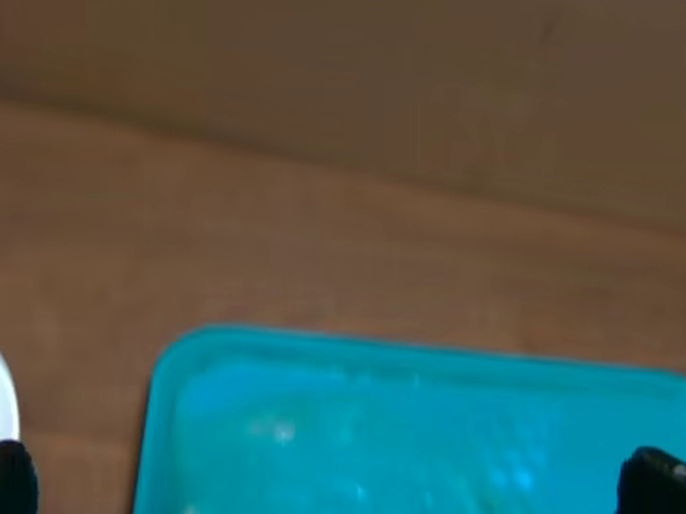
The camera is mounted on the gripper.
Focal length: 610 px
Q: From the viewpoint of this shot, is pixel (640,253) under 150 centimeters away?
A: Yes.
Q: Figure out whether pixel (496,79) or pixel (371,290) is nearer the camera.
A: Pixel (371,290).
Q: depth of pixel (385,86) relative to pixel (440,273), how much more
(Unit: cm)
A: 7.9 centimeters.
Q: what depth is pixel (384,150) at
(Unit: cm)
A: 64.1 centimeters.
